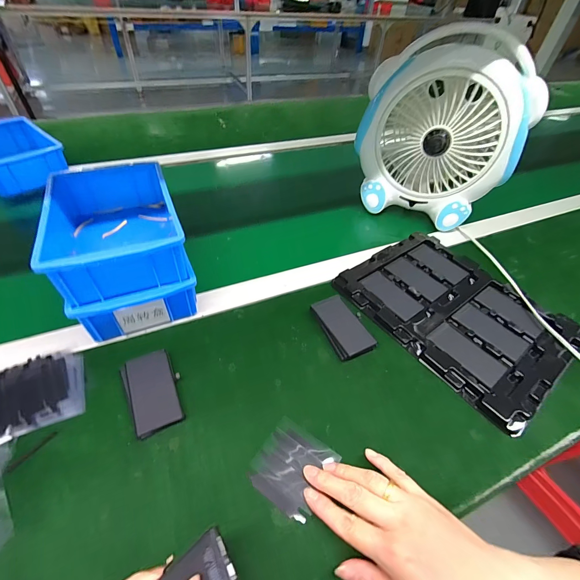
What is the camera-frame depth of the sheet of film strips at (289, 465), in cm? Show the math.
Edges: (315, 438), (271, 502)
Actual size across the line of sight ≈ 7.3 cm
Size in the image = sqrt((315 - 271)^2 + (502 - 438)^2) = 78 px
Focal length ≈ 310 px
Distance = focal length * actual size / size in the image = 310 * 7.3 / 78 = 29.0 cm
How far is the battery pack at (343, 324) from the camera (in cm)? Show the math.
Edges: (327, 297), (361, 355)
Actual size across the line of sight ≈ 8.6 cm
Size in the image = sqrt((361 - 327)^2 + (355 - 297)^2) = 67 px
Distance = focal length * actual size / size in the image = 310 * 8.6 / 67 = 39.8 cm
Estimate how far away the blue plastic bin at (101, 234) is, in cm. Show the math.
Edges: (30, 263), (181, 225)
Actual size across the line of sight ≈ 18.8 cm
Size in the image = sqrt((181 - 30)^2 + (263 - 225)^2) = 156 px
Distance = focal length * actual size / size in the image = 310 * 18.8 / 156 = 37.4 cm
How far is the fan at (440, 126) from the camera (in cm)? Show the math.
Edges: (452, 22), (451, 230)
Actual size across the line of sight ≈ 34.2 cm
Size in the image = sqrt((452 - 451)^2 + (230 - 22)^2) = 208 px
Distance = focal length * actual size / size in the image = 310 * 34.2 / 208 = 51.0 cm
